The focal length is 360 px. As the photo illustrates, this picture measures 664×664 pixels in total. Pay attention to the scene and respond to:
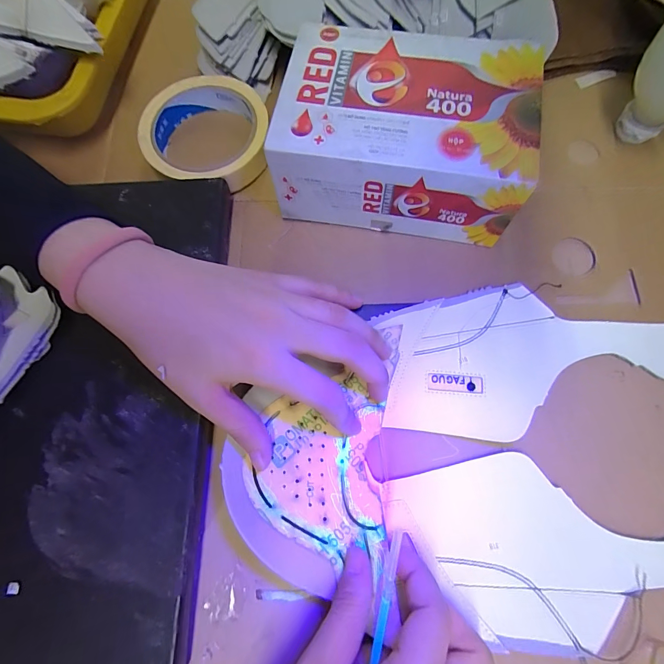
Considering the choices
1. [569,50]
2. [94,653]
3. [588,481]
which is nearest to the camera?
[94,653]

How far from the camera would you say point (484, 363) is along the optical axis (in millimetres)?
234

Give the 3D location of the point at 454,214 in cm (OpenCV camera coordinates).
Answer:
(8.0, -7.7, 23.2)

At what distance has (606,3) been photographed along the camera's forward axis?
0.973 ft

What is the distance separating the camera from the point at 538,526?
0.21m

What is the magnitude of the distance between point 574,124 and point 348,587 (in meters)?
0.37

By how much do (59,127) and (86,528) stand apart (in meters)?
0.30

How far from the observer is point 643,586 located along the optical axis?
0.642 feet

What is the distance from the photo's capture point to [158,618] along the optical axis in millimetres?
184

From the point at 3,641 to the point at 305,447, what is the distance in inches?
7.16

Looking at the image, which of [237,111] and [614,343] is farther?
[237,111]

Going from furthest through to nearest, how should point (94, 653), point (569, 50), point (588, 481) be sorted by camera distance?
point (569, 50) → point (588, 481) → point (94, 653)

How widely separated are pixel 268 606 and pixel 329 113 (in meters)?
0.29

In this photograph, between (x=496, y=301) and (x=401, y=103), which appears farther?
(x=496, y=301)

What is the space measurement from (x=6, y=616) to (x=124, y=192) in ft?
0.86

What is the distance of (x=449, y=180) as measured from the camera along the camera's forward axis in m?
0.21

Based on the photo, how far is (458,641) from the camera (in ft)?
0.56

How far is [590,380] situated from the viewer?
0.23m

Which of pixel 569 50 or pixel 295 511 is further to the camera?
pixel 569 50

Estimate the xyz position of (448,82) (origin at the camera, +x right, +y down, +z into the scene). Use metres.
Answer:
(0.072, -0.154, 0.220)

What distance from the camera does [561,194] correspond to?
269mm

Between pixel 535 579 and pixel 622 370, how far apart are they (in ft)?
0.46

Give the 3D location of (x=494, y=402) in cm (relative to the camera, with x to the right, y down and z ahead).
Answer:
(10.2, 4.5, 22.5)
